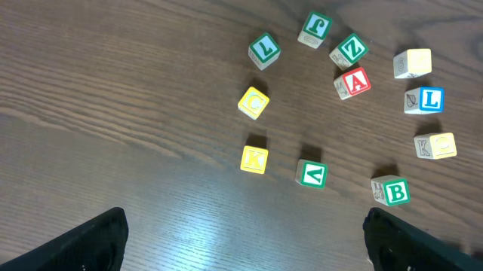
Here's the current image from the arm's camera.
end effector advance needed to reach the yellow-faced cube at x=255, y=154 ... 19.1 cm
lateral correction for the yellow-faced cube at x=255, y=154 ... right
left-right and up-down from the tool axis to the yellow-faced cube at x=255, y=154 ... right: 1.5 cm and down: 8.2 cm
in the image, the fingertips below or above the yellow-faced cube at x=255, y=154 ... below
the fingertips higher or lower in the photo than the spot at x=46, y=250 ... higher
